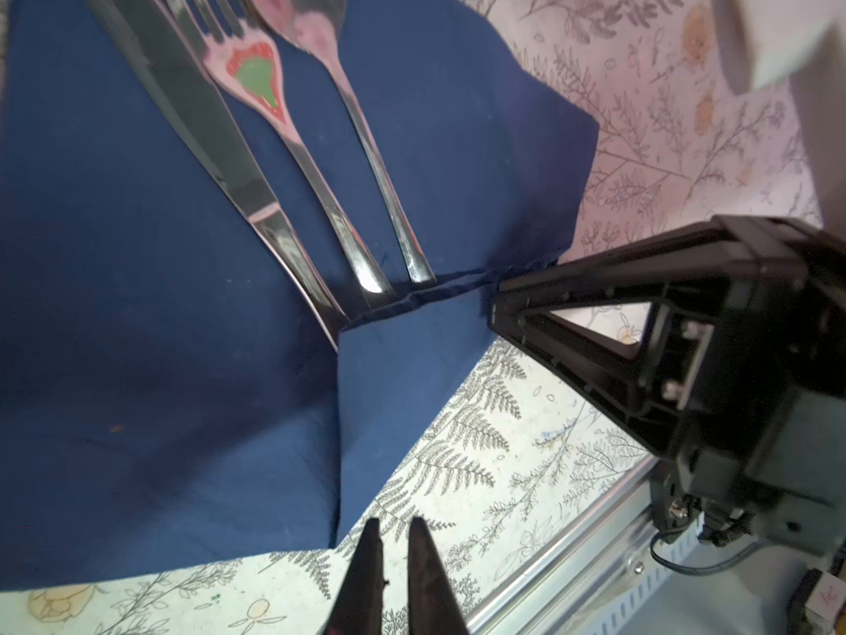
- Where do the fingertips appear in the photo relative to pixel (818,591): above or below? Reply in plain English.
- The fingertips appear above pixel (818,591) in the photo.
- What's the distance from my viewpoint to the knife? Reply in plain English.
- Roughly 0.096m from the viewpoint.
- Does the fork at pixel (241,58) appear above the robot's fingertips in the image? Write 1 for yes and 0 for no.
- 1.
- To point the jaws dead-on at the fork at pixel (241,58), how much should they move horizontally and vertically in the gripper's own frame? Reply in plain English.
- Correction is 0.045m to the left and 0.109m up.
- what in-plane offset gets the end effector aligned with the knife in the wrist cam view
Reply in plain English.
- That's 0.068m to the left and 0.114m up.
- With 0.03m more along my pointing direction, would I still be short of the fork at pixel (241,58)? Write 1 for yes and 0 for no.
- 1
